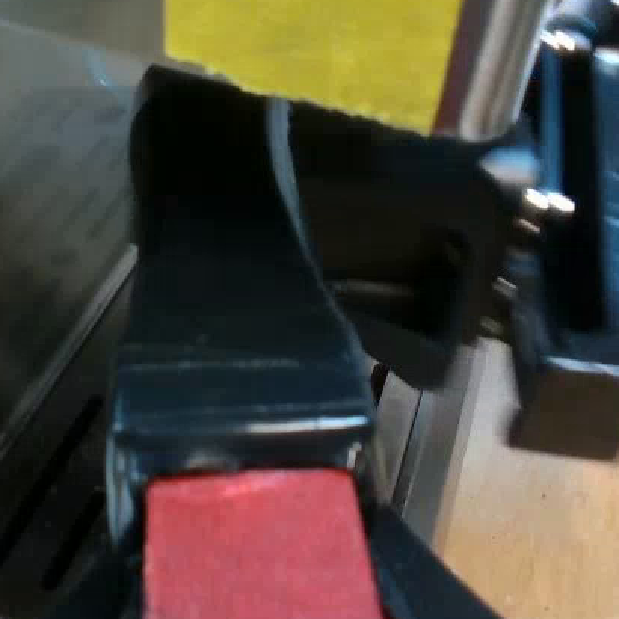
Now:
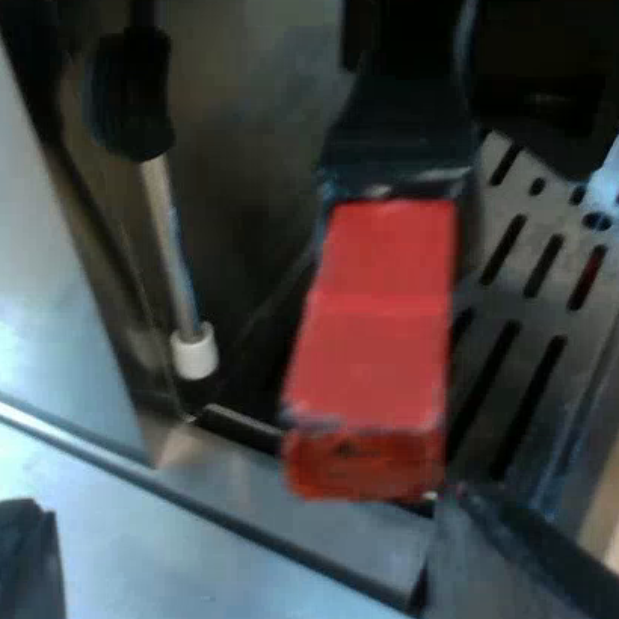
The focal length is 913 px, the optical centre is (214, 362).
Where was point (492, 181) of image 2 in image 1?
hidden
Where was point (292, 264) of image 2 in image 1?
[30, 385]
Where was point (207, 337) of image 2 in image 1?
out of view
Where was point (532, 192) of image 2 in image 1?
hidden
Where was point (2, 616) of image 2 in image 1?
on the gripper
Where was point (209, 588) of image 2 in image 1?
out of view
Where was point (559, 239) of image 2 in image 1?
hidden
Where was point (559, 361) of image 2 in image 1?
hidden
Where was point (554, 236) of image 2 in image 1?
hidden
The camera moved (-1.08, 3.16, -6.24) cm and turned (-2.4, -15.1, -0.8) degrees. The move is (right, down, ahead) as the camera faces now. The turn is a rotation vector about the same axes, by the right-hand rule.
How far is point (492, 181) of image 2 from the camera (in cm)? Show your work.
In image 1: hidden, so can't triangulate
Estimated depth ≈ 37.3 cm
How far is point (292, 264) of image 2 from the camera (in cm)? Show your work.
In image 1: (30, 385)
Lens distortion: small
Corrected for the turn = (30, 385) rotated by (2.4, 15.1, 0.8) degrees = (273, 346)
Disparity in y = 346 - 264 = 82 px
Pixels from centre = 346 - 362 = -16 px
Depth = (focal length * move down - pixels from centre * move ahead) / disparity = (913 * 3.16 - (-16) * (-6.24)) / 82 = (2885.08 - 99.84) / 82 = 2785.24 / 82 = 34.0 cm
